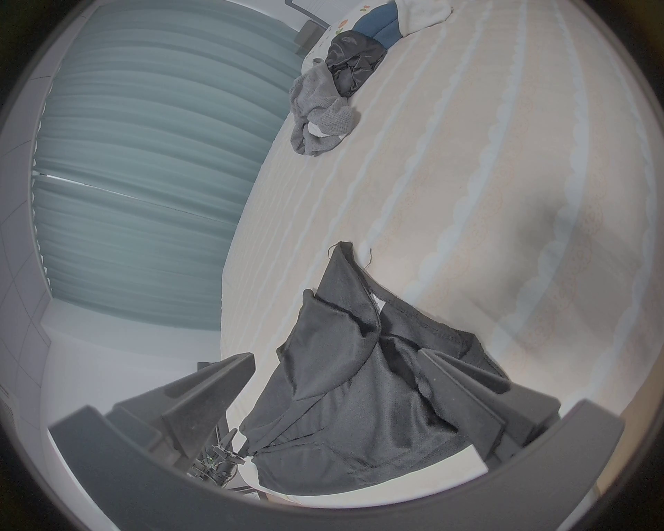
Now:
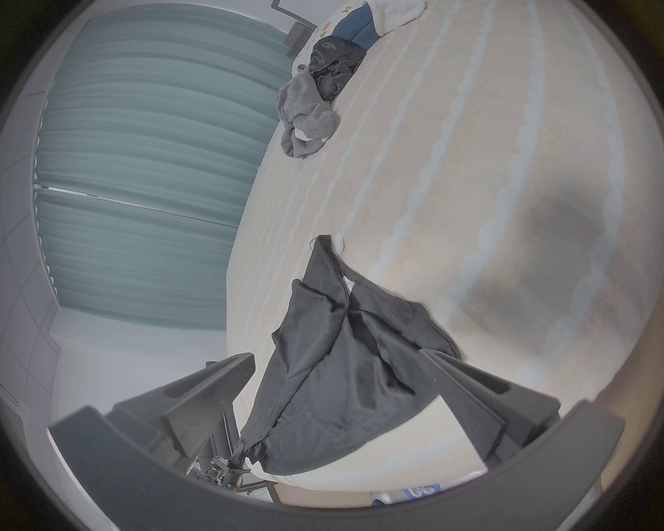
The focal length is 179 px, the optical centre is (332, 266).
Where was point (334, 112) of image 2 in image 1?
[353, 109]
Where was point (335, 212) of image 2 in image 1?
[359, 217]
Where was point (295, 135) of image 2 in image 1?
[308, 130]
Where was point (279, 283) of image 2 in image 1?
[285, 291]
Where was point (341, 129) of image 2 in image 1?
[362, 126]
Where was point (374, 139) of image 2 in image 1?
[407, 138]
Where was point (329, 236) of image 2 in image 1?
[350, 244]
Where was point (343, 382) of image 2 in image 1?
[371, 416]
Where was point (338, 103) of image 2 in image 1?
[356, 99]
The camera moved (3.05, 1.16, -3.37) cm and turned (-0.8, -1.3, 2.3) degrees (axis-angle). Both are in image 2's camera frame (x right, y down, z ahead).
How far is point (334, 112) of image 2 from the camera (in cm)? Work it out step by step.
Same point in image 1: (353, 109)
Lens distortion: too large to triangulate
Depth by eye ≈ 32.0 cm
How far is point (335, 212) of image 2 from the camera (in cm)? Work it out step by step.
Same point in image 1: (359, 217)
Lens distortion: small
Corrected for the turn = (359, 217) rotated by (0.8, 1.3, -2.3) degrees = (361, 213)
Disparity in x = 361 − 335 = 26 px
Pixels from centre = 361 − 332 = 29 px
Depth = (focal length × move right − pixels from centre × move ahead) / disparity = (179 × 3.05 − 29 × (-3.37)) / 26 = (545.95 − (-97.73)) / 26 = 643.68 / 26 = 24.8 cm
